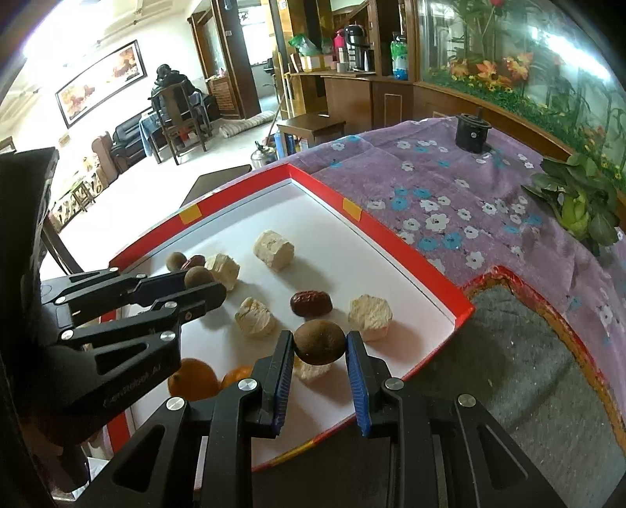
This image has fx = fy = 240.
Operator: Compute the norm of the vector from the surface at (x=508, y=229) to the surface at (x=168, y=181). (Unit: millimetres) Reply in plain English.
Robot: About 2788mm, straight-line.
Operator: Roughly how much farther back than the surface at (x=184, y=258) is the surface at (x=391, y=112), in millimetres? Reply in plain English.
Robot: By about 921mm.
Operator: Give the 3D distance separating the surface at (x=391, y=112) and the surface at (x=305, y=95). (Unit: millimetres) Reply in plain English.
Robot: Looks like 904mm.
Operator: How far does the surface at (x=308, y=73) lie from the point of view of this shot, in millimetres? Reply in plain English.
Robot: It's about 1278mm away.
